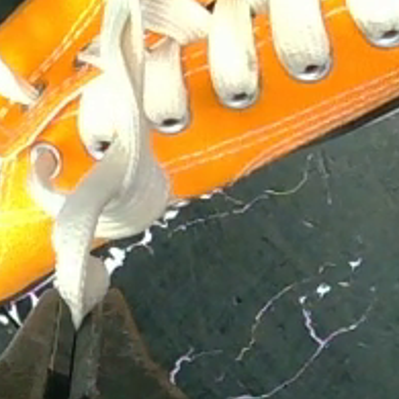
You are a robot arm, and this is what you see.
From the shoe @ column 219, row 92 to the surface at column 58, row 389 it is 0.108 meters.
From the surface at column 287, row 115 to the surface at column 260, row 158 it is 0.016 meters.
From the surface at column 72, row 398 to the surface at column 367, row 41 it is 0.112 meters.
